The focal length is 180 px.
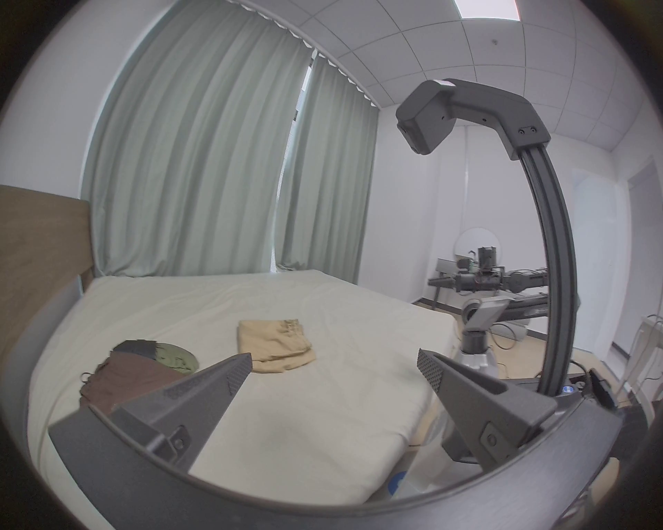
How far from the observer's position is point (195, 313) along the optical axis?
65.2cm

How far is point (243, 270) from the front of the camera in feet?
4.777

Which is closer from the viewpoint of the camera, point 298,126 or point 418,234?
point 298,126

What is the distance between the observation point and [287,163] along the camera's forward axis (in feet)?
4.858

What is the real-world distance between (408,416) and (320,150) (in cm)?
207.6

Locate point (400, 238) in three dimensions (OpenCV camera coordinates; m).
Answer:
(0.883, -0.342, 2.210)

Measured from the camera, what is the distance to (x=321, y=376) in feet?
1.573

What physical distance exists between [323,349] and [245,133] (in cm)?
158.3

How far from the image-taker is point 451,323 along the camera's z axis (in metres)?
0.973

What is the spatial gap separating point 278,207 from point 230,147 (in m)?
0.650

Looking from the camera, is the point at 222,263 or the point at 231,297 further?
the point at 222,263

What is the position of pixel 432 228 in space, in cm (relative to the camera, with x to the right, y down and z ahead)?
(150.1, -55.2, 241.1)

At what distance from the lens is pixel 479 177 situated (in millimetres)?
2007

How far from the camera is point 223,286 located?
3.397 feet

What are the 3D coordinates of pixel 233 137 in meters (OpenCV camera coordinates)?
(-0.745, -0.975, 1.082)

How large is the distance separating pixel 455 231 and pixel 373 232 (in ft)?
4.123

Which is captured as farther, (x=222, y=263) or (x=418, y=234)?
(x=418, y=234)

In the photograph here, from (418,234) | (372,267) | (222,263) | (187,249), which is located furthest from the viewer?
(372,267)

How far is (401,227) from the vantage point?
2.191 meters

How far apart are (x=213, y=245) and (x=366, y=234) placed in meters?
1.903

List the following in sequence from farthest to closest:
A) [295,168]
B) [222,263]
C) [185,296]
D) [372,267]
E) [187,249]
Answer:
[372,267]
[295,168]
[222,263]
[187,249]
[185,296]

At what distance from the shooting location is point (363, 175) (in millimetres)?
2241

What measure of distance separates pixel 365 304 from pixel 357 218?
1489 mm
